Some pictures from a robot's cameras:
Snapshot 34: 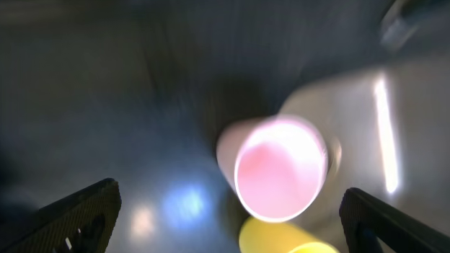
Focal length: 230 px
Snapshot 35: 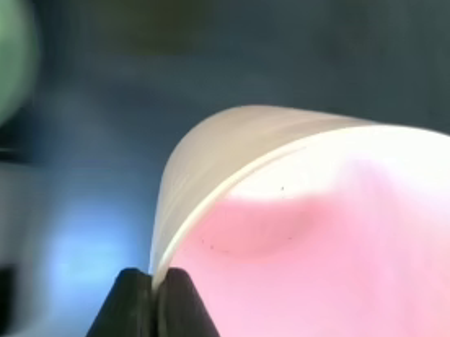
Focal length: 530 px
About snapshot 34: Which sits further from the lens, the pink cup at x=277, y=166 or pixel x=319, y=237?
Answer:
Pixel x=319, y=237
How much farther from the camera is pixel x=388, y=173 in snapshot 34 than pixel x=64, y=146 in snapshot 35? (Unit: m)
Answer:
0.071 m
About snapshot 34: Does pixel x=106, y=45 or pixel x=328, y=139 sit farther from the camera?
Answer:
Pixel x=328, y=139
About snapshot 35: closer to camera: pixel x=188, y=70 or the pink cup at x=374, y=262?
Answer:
The pink cup at x=374, y=262
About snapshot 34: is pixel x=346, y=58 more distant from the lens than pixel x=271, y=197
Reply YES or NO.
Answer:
YES
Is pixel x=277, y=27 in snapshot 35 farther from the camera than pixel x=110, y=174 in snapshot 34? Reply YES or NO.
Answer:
YES
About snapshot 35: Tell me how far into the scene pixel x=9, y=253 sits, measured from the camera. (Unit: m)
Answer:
0.261 m
